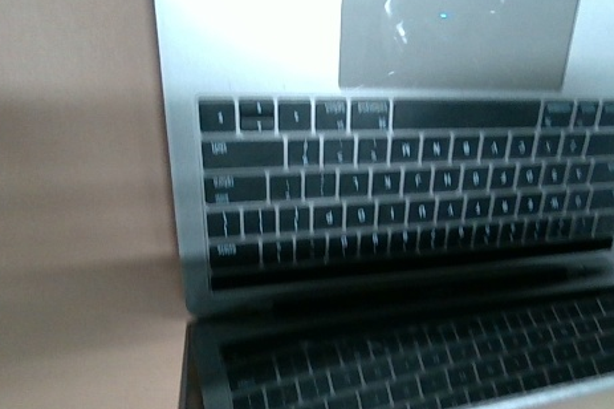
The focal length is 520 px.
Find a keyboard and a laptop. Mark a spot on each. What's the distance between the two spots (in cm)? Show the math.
Keyboard: at (321, 187), depth ≈ 28.1 cm
Laptop: at (410, 112), depth ≈ 27.8 cm
Offset in the image plane ≈ 6.3 cm
Depth offset = 28.1 - 27.8 = 0.3 cm
Straight-line distance = √(offset in the image plane² + depth offset²) = √(6.3² + 0.3²) = 6.3 cm
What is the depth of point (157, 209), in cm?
26.5
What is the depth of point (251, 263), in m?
0.288
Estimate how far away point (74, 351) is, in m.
0.283
